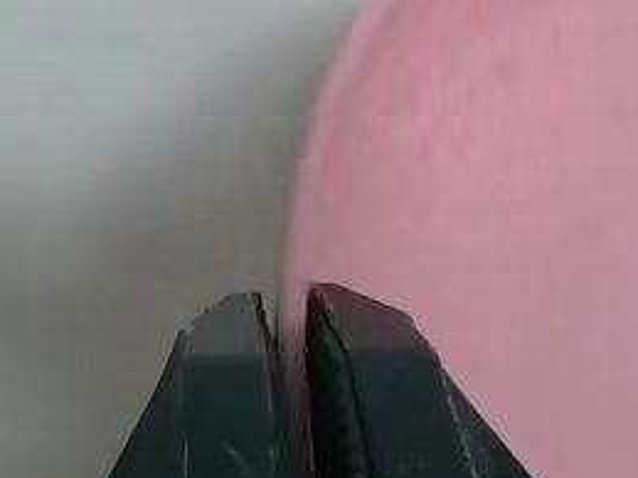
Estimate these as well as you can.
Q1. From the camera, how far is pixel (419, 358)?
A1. About 8.0 cm

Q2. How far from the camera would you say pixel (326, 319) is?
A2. About 8.7 cm

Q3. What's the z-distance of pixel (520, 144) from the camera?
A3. About 14.6 cm

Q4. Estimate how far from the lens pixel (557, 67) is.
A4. About 15.3 cm

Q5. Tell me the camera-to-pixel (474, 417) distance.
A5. About 7.6 cm

